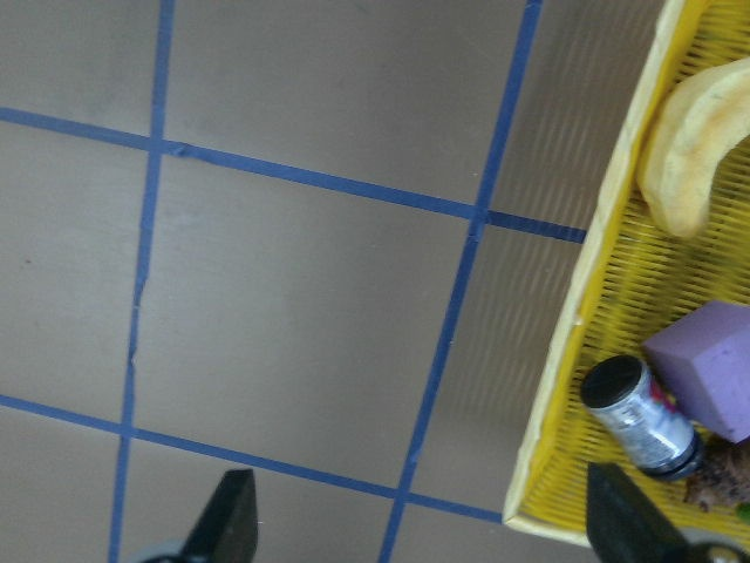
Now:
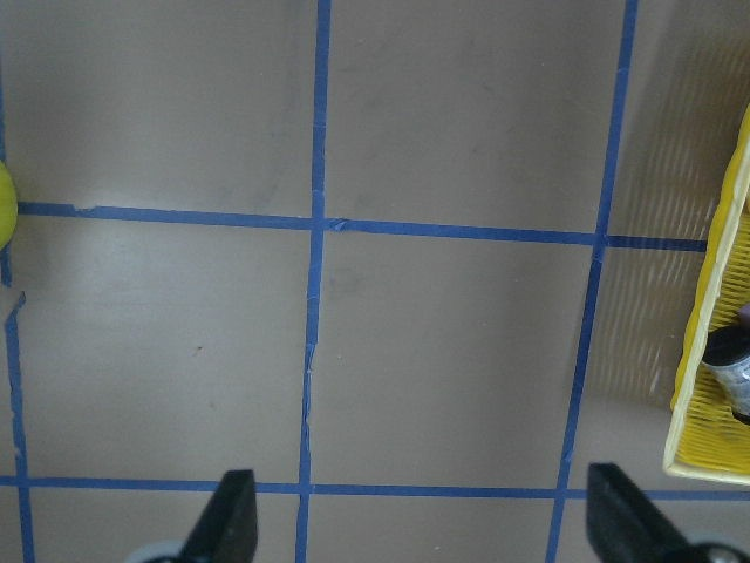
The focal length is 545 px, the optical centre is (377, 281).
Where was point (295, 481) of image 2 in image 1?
[118, 421]
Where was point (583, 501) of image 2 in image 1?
[427, 509]
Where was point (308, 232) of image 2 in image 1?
[145, 153]
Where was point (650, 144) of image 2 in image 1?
[554, 109]
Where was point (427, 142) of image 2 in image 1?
[284, 67]
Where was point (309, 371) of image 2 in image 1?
[138, 307]
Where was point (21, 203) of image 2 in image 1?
out of view
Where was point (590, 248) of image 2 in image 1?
[466, 222]
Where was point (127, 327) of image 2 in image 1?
out of view
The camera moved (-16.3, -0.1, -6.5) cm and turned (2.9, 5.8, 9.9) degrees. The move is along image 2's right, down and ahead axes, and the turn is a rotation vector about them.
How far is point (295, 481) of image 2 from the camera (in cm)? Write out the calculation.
In image 1: (118, 421)
Lens distortion: small
Corrected for the turn = (118, 421) rotated by (-2.9, -5.8, -9.9) degrees = (75, 510)
Disparity in x = 75 - 295 = -220 px
Pixels from centre = 75 - 377 = -302 px
Depth = (focal length × move right - pixels from centre × move ahead) / disparity = (545 × (-16.3) - (-302) × (-6.5)) / (-220) = (-8883.5 - 1963) / (-220) = -10846.5 / (-220) = 49.3 cm
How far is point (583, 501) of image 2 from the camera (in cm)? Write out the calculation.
In image 1: (427, 509)
Lens distortion: small
Corrected for the turn = (427, 509) rotated by (-2.9, -5.8, -9.9) degrees = (414, 533)
Disparity in x = 414 - 583 = -169 px
Pixels from centre = 414 - 377 = 37 px
Depth = (focal length × move right - pixels from centre × move ahead) / disparity = (545 × (-16.3) - 37 × (-6.5)) / (-169) = (-8883.5 - (-240.5)) / (-169) = -8643 / (-169) = 51.1 cm
